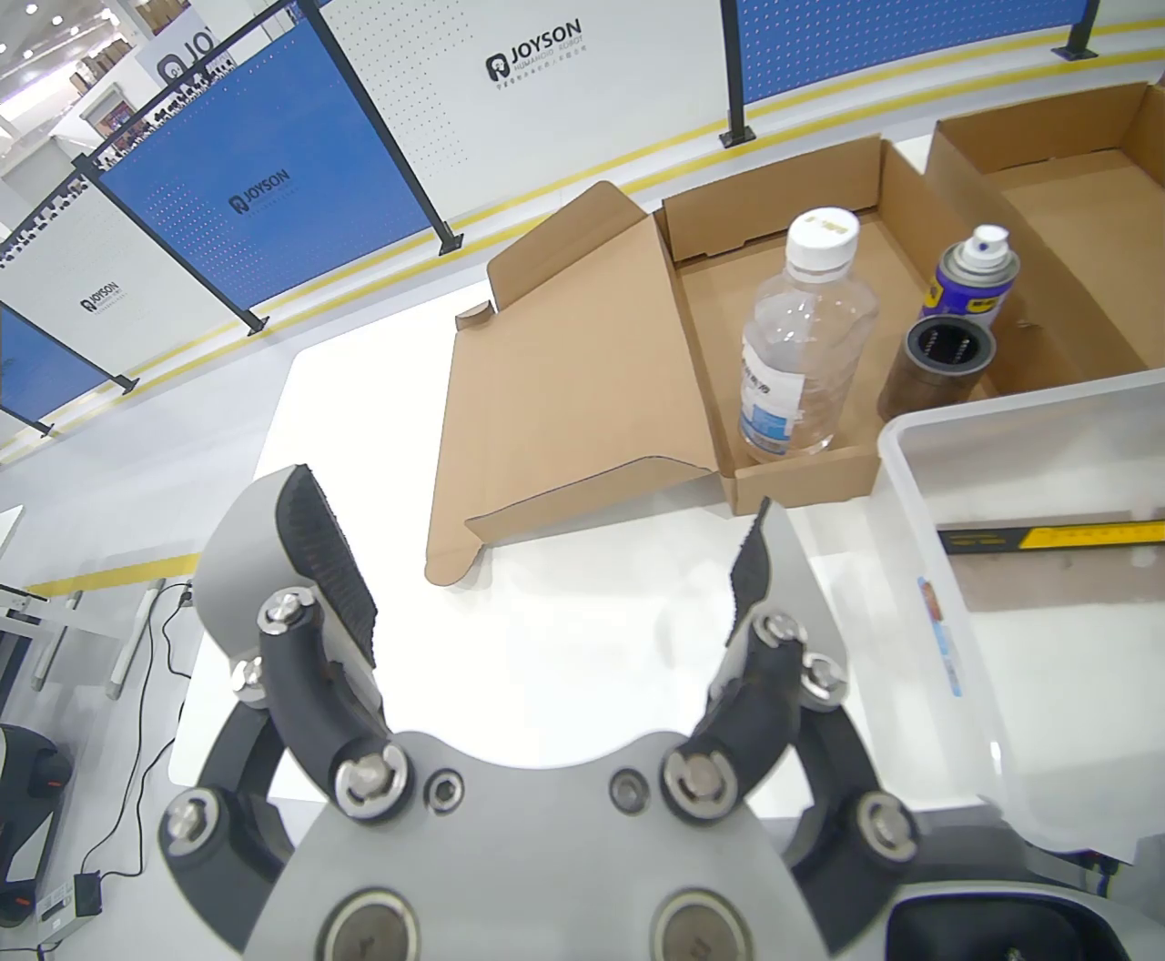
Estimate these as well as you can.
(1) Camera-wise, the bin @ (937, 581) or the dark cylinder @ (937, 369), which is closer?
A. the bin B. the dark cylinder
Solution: A.
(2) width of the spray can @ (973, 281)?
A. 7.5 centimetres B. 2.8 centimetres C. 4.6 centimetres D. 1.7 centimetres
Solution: C.
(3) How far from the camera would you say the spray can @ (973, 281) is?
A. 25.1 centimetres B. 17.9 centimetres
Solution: A.
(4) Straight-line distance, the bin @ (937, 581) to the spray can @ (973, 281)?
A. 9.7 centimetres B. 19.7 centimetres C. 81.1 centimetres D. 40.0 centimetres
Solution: B.
